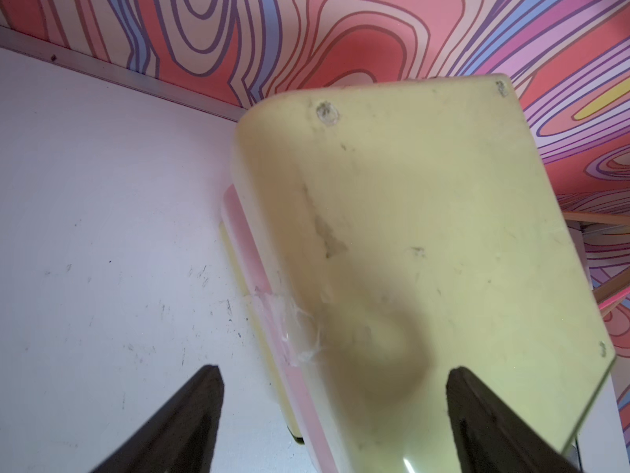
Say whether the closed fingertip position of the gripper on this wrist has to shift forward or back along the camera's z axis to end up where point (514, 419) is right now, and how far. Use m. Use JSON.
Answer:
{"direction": "back", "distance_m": 0.030}

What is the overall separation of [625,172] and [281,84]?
2.087 ft

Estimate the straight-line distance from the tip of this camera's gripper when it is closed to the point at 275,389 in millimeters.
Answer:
228

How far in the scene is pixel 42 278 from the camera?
0.250 m

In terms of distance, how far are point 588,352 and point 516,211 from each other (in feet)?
0.284

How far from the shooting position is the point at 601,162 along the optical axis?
1.373 ft

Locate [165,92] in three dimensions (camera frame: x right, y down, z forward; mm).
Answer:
(-176, -161, 331)

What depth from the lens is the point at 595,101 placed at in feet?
1.013

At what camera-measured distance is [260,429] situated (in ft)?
0.917

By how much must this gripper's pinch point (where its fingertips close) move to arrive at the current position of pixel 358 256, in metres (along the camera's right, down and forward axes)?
(0.007, -0.043, 0.003)

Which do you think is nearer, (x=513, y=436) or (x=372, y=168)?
(x=513, y=436)

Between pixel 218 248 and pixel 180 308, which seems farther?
pixel 218 248

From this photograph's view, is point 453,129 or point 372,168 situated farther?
point 453,129

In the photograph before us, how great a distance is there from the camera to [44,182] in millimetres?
264

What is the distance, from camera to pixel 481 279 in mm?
117

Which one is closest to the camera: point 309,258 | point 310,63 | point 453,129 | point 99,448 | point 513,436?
point 513,436

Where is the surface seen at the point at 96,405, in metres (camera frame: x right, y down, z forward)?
(-0.183, 0.133, 0.244)

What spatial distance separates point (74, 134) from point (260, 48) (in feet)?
0.656

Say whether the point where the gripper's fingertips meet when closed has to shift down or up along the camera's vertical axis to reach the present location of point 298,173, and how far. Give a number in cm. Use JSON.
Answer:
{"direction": "up", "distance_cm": 7.1}

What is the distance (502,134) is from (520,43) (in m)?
0.201

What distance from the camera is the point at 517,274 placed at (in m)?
0.127

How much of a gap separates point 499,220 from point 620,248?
0.813m

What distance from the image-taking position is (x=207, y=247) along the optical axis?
29.9 cm

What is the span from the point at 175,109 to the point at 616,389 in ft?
3.372

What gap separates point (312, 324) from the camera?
9.1cm

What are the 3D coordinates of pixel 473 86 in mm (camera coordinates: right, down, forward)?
(93, -82, 145)

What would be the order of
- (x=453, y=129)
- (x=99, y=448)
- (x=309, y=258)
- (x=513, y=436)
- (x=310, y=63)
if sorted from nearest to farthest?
(x=513, y=436)
(x=309, y=258)
(x=453, y=129)
(x=99, y=448)
(x=310, y=63)
